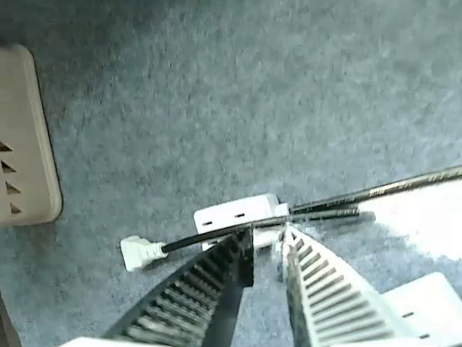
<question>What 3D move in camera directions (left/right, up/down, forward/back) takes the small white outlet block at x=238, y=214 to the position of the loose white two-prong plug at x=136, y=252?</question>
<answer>Left: 7.0 cm, down: 2.8 cm, forward: 3.7 cm</answer>
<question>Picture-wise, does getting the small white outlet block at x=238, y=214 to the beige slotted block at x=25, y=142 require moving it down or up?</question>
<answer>Up</answer>
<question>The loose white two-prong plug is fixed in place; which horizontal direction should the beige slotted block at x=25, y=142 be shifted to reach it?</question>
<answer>Right</answer>
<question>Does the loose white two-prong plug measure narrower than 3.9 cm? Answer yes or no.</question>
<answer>Yes</answer>
